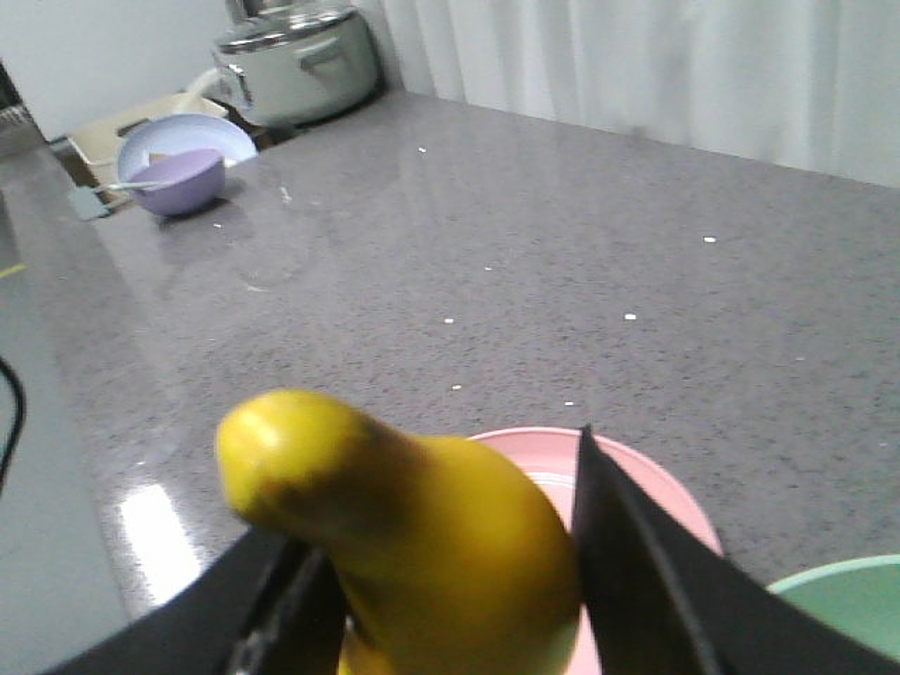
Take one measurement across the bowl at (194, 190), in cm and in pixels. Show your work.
True span ≈ 11.5 cm
Edge pixels: (132, 196), (224, 173)
Span in the image = √((224 − 132)² + (196 − 173)²) = 95 px
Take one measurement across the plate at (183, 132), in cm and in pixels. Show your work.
True span ≈ 19.1 cm
Edge pixels: (118, 152), (244, 133)
Span in the image = √((244 − 118)² + (152 − 133)²) = 127 px
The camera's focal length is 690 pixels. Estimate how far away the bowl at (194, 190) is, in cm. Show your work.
Depth = focal length × true span / span in the image = 690 × 11.5 / 95 = 83.5 cm
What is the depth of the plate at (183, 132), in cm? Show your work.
Depth = focal length × true span / span in the image = 690 × 19.1 / 127 = 103.8 cm
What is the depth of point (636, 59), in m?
0.721
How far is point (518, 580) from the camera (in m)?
0.087
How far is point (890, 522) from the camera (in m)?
0.335
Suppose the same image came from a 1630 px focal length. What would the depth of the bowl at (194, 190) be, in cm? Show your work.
Depth = focal length × true span / span in the image = 1630 × 11.5 / 95 = 197.3 cm
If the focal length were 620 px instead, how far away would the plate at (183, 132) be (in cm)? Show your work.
Depth = focal length × true span / span in the image = 620 × 19.1 / 127 = 93.2 cm
